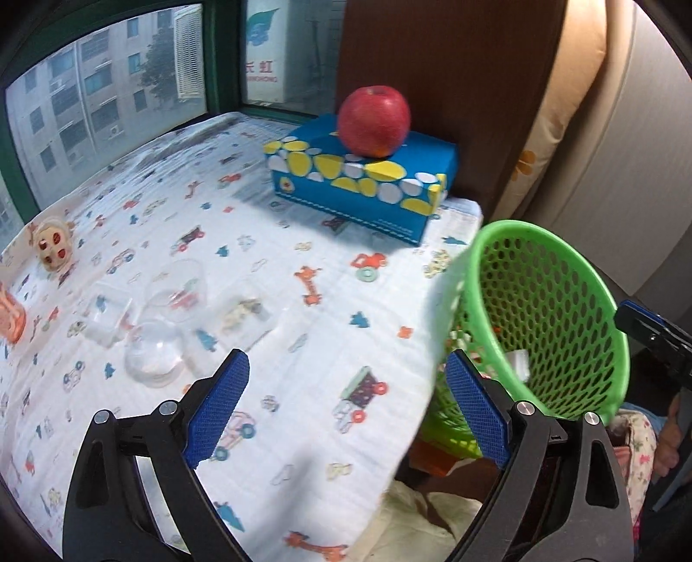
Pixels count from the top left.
<question>By what amount is the tissue box at (363, 181) deeper than the apple at (374, 119)? Don't use digits.</question>
<answer>Four centimetres</answer>
<question>In this image, is the patterned cloth at (302, 346) over 10 centimetres away from the camera?</question>
<answer>Yes</answer>
<question>Let me check the distance from the tissue box at (363, 181) to the point at (207, 279). Don't use digits.</question>
<answer>Twenty centimetres</answer>
<question>Which object, the point at (516, 384) or the point at (257, 323), has more distance to the camera?</question>
<answer>The point at (257, 323)</answer>
<question>Give me the range from the camera to the point at (207, 279). Don't use digits.</question>
<answer>Twenty-seven centimetres</answer>
